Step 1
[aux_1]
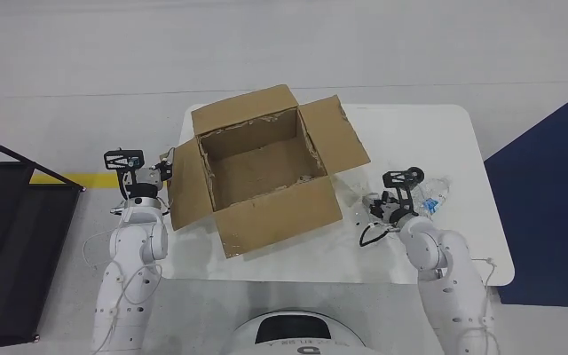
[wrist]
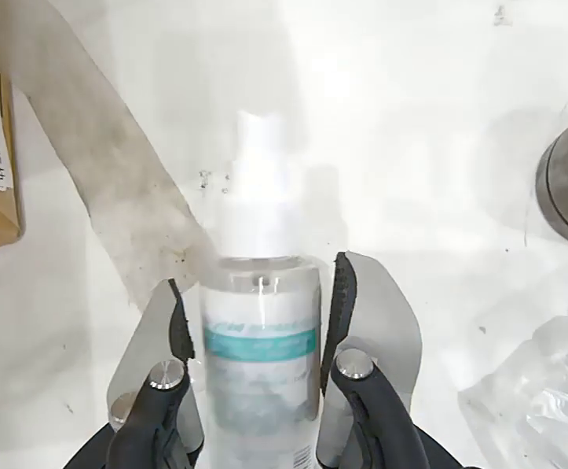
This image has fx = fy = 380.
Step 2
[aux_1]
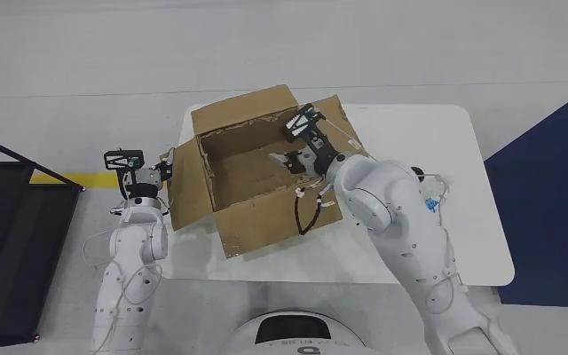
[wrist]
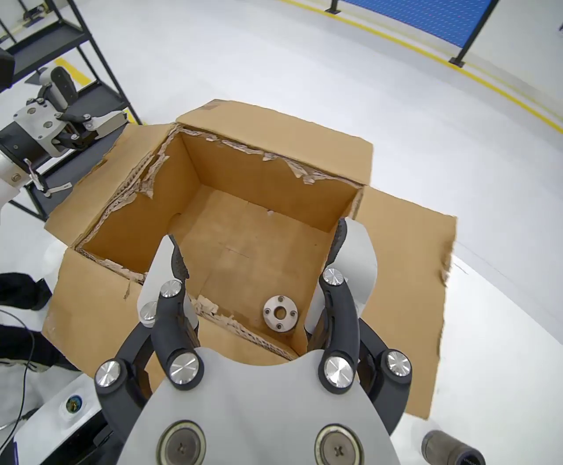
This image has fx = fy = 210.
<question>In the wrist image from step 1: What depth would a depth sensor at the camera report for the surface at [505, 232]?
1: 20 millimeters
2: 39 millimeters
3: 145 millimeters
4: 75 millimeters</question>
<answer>3</answer>
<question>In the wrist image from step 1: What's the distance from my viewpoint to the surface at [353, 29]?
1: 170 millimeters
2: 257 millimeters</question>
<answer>1</answer>
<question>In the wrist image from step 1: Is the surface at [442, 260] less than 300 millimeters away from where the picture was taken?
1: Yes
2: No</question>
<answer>1</answer>
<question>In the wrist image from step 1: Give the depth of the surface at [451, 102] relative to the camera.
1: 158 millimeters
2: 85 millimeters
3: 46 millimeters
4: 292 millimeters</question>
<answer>1</answer>
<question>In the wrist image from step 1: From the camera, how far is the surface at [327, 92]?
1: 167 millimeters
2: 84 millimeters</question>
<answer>1</answer>
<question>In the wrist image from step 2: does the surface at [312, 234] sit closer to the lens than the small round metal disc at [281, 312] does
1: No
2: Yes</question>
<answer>1</answer>
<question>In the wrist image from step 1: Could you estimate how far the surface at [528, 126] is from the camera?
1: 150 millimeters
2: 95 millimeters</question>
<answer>1</answer>
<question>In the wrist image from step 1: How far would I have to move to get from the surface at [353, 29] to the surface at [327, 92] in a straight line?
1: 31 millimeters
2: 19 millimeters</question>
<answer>1</answer>
